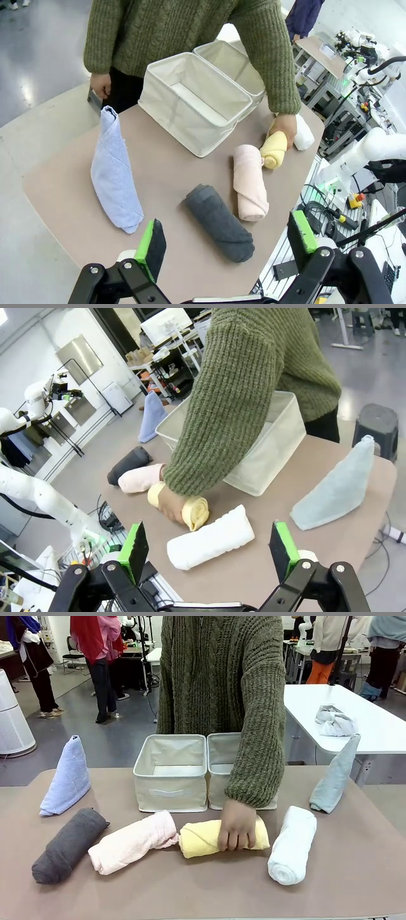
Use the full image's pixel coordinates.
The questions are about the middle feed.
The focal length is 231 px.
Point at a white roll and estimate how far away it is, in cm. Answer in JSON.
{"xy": [210, 545], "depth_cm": 50.3}
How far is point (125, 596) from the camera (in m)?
0.08
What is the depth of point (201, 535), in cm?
52.5
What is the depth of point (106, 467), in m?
1.12
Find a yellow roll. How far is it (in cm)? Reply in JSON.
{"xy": [195, 512], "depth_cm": 59.0}
